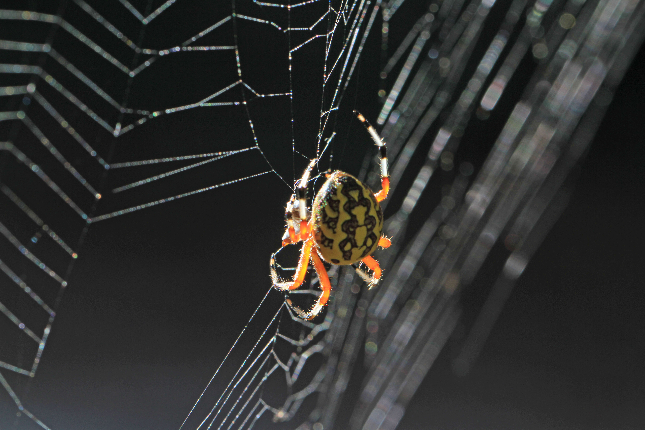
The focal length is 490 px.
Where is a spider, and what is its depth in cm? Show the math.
Pixel: (336, 227)
Edges: (295, 310), (377, 134)
Size in the image = √((377 - 295)² + (310 - 134)²) = 194 px
Physical size ≈ 3.0 cm
Depth = focal length × physical size / size in the image = 490 × 3.0 / 194 = 7.6 cm
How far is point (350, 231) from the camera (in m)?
0.075
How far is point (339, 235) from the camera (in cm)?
7.4
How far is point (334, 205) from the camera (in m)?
0.074
